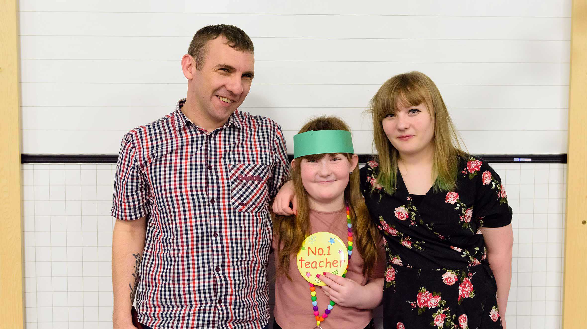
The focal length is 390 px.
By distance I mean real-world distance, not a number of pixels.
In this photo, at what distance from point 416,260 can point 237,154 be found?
0.76m

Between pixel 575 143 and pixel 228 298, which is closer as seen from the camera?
pixel 228 298

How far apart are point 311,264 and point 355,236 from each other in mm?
202

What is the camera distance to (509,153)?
1.90m

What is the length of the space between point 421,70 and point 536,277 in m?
1.19

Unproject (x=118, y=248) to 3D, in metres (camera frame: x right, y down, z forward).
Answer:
(-0.64, 0.31, 1.42)

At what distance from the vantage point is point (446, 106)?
189 centimetres

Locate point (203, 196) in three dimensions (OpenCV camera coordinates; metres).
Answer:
(-0.32, 0.11, 1.38)

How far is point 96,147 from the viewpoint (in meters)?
1.82

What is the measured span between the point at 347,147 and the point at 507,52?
1048mm

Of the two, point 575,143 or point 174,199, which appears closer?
point 174,199

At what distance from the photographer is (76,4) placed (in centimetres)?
176

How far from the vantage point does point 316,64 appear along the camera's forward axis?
5.99 feet

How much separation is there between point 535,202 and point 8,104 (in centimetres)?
253

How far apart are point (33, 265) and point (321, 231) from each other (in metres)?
1.40

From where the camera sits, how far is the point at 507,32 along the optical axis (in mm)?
1859

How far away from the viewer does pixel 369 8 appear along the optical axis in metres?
1.82

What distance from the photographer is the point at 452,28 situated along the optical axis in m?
1.85

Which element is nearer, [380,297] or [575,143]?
[380,297]

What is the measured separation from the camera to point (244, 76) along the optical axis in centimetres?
141

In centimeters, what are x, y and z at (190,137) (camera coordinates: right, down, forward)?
(-37, -10, 141)
